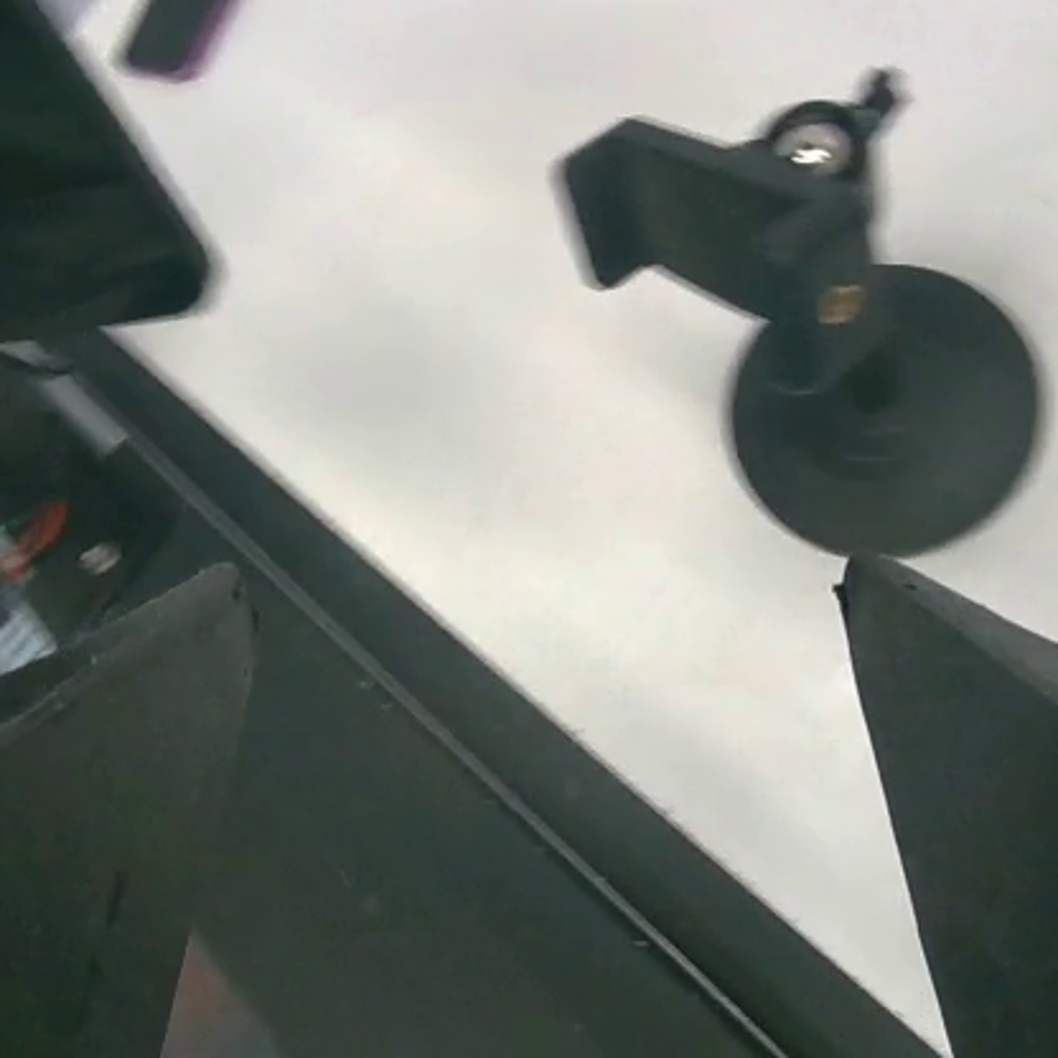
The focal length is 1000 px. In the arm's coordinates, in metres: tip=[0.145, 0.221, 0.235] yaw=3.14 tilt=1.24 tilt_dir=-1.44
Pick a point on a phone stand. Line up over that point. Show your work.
Phone stand: pixel (886, 410)
Spot straight below the gripper: (788, 704)
Error right in the image ≈ 0.045 m
Error up in the image ≈ 0.099 m
Image right, in the arm's axes = (cos(yaw), sin(yaw)) = (cos(3.14), sin(3.14)) = (-1.000, 0.002)
Image up, in the arm's axes = (-sin(yaw), cos(yaw)) = (-0.002, -1.000)
Move = error right × image right + error up × image up = 0.045 × (-1.000, 0.002) + 0.099 × (-0.002, -1.000) = (-0.045, -0.099) m
Goal = tip + move = (0.145, 0.221) + (-0.045, -0.099) = (0.100, 0.122) m
Length of the move = √((-0.045)² + (-0.099)²) = 0.109 m
Already lined up (within 0.02 m)? 0.109 ≥ 0.02, so no
